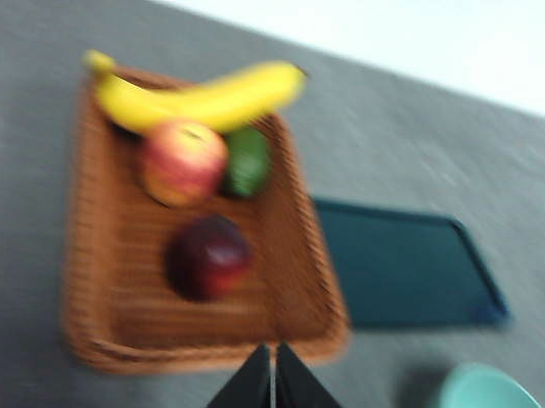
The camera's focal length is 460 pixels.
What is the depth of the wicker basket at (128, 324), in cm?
35.0
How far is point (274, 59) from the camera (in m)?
0.68
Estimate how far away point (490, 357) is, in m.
0.49
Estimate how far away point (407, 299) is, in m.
0.48
